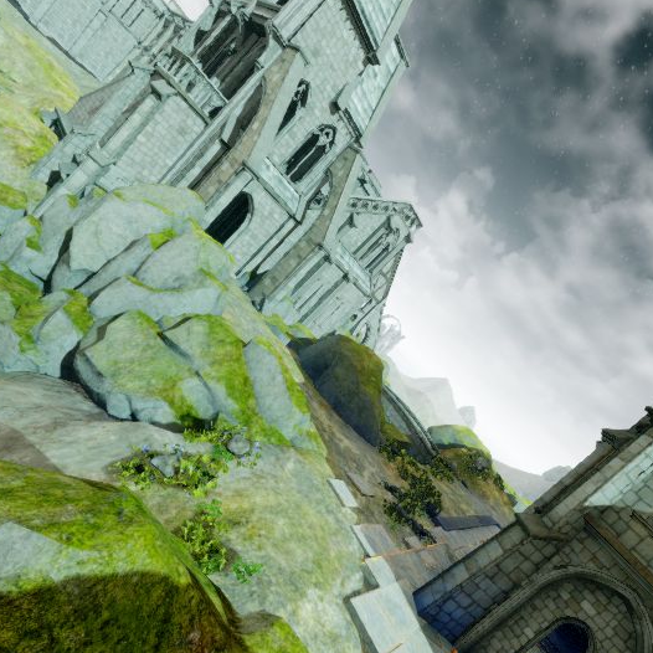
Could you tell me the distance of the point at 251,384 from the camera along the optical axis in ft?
45.2

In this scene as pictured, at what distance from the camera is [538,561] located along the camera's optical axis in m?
9.53

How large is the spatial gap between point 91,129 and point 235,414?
18.6 meters

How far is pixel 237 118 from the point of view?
22204 millimetres

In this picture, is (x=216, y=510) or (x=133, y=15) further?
(x=133, y=15)

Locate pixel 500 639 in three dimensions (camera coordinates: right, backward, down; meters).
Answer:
(4.48, -9.62, 8.04)

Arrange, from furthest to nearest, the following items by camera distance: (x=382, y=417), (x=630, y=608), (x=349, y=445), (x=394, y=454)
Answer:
(x=382, y=417), (x=394, y=454), (x=349, y=445), (x=630, y=608)

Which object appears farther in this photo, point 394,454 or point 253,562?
point 394,454

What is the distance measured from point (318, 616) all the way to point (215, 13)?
34.1 meters

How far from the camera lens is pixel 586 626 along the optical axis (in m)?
8.89

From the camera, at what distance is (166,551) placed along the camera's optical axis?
3359 millimetres

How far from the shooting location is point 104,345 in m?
13.3

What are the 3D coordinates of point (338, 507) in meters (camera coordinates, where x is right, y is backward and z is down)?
(0.37, -11.68, 5.46)

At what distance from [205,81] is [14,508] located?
22.7 metres

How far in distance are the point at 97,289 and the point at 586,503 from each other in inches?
705

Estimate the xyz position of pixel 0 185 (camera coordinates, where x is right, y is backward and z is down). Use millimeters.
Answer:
(-15041, -19359, -6457)

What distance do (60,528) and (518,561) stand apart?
1037 centimetres

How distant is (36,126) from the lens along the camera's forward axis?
2388cm

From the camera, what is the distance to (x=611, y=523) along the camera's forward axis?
9.20 meters

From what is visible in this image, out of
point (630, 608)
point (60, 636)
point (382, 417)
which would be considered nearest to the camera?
point (60, 636)

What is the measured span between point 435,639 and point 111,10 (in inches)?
2358

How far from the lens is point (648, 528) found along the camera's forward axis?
8767 millimetres

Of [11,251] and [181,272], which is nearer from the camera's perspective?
[181,272]
